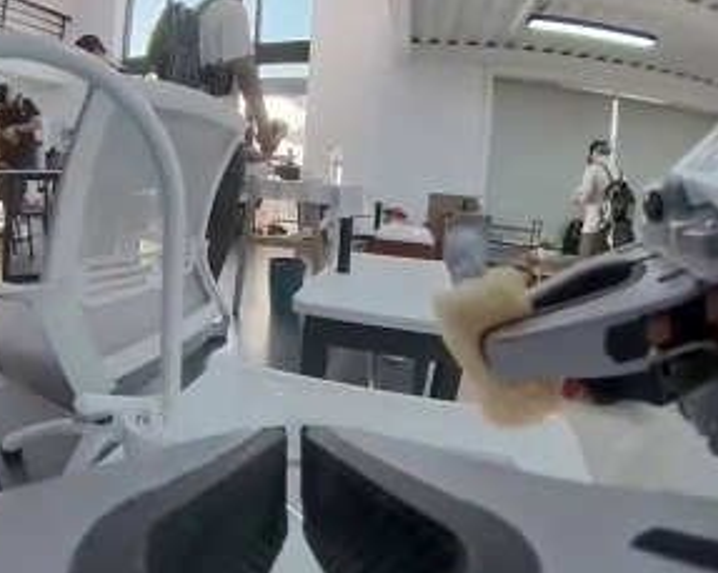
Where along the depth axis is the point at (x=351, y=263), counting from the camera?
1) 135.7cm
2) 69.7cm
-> 1
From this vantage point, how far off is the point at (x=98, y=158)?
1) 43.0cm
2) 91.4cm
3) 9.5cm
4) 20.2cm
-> 1
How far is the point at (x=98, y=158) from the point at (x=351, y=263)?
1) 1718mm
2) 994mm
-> 2
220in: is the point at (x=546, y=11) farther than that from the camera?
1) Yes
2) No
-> 2
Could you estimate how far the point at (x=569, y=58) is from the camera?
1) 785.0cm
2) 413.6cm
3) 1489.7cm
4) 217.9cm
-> 2
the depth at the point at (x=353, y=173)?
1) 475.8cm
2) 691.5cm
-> 1
